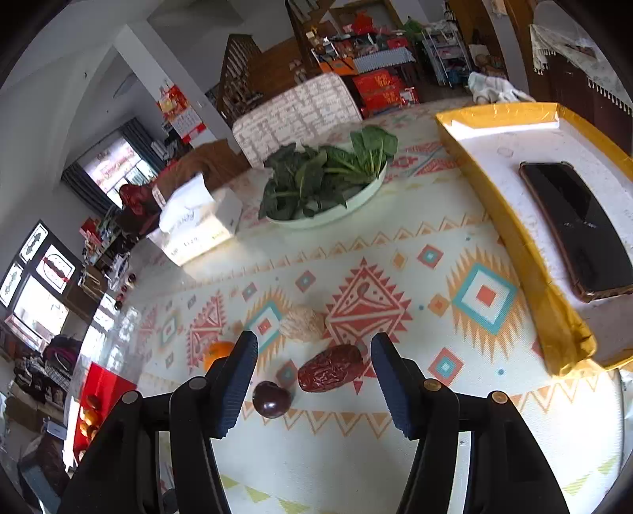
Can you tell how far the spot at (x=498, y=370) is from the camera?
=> Roughly 10.4 centimetres.
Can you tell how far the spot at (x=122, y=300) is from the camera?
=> Roughly 51.4 centimetres.
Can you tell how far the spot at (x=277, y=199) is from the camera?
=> Roughly 27.7 centimetres.
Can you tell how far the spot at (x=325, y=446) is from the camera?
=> Roughly 12.7 centimetres.
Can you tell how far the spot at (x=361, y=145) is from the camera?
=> Roughly 22.8 centimetres.
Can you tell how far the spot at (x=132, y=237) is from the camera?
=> Roughly 287.8 centimetres.
